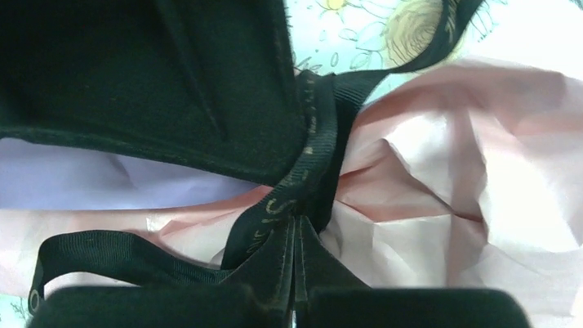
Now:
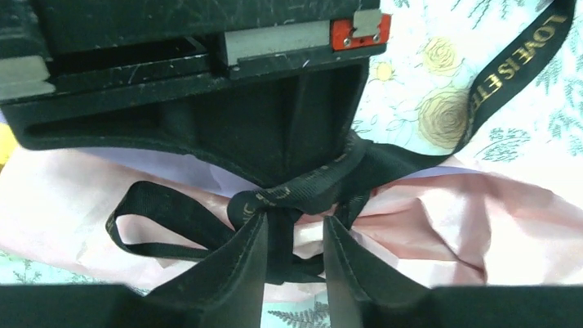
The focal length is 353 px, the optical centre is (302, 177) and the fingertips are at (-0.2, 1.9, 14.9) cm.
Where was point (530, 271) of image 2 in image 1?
[547, 211]
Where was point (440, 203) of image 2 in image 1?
[415, 138]
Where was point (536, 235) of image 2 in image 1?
[550, 155]
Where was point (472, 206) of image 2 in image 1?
[456, 131]
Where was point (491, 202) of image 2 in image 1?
[478, 119]
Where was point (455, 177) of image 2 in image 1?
[426, 94]
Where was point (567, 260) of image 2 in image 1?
out of view
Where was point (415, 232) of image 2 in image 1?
[393, 185]
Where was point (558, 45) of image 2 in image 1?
out of view
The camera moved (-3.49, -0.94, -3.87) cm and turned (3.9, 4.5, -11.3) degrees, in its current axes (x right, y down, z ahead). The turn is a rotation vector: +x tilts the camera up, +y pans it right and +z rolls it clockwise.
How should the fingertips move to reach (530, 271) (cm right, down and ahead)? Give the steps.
Same point in image 1: (547, 211)
Lens distortion: small
Corrected for the turn = (547, 211) rotated by (-3.9, -4.5, 11.3) degrees = (498, 276)
Shift in x = 498 − 530 = -32 px
Pixels from centre = 498 − 302 = 196 px
Depth = (focal length × move right − pixels from centre × move ahead) ÷ shift = (353 × (-3.49) − 196 × (-3.87)) ÷ (-32) = (-1231.97 − (-758.52)) ÷ (-32) = -473.45 ÷ (-32) = 14.8 cm
Right of the camera = (x − centre x) × depth ÷ focal length = (530 − 302) × 14.8 ÷ 353 = 9.6 cm
Down from the camera = (y − centre y) × depth ÷ focal length = (271 − 177) × 14.8 ÷ 353 = 3.9 cm
From the fingertips = (right, down, depth) − fingertips = (9.6, 3.9, 14.8) − (-0.2, 1.9, 14.9) = (9.8, 2.0, -0.1) cm
Would closing now pinch that exact spot? no
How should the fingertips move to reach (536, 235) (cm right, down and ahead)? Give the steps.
Same point in image 1: (550, 155)
Lens distortion: small
Corrected for the turn = (550, 155) rotated by (-3.9, -4.5, 11.3) degrees = (509, 223)
Shift in x = 509 − 536 = -27 px
Pixels from centre = 509 − 302 = 207 px
Depth = (focal length × move right − pixels from centre × move ahead) ÷ shift = (353 × (-3.49) − 207 × (-3.87)) ÷ (-27) = (-1231.97 − (-801.09)) ÷ (-27) = -430.88 ÷ (-27) = 16.0 cm
Right of the camera ≈ 10.8 cm
Down from the camera ≈ 2.7 cm
From the fingertips = (right, down, depth) − fingertips = (10.8, 2.7, 16.0) − (-0.2, 1.9, 14.9) = (11.0, 0.8, 1.1) cm
Would closing now pinch that exact spot? no
